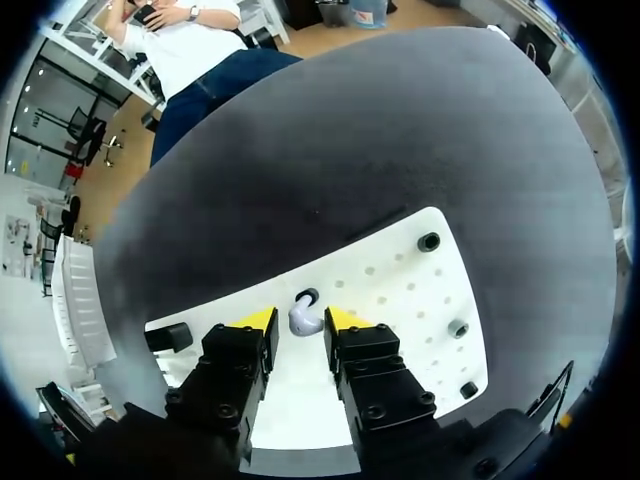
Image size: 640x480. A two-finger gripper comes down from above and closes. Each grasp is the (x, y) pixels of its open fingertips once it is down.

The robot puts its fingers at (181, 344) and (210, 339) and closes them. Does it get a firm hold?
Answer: Yes

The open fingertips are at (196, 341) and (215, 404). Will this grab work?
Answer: No

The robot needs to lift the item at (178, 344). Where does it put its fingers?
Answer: [[186, 313], [197, 352]]

